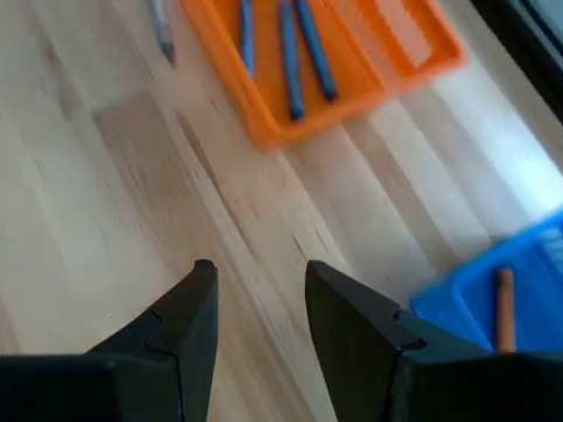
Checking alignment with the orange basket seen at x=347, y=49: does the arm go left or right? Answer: right
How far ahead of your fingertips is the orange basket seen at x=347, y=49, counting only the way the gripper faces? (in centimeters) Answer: 17.0 cm
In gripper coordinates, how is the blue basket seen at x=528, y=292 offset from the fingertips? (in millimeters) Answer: right: 162 mm, then down: 66 mm, then forward: 93 mm
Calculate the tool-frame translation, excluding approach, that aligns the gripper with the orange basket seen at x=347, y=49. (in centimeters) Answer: right: 6.4 cm, then up: 6.7 cm
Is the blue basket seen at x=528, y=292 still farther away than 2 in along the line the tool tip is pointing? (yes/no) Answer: yes
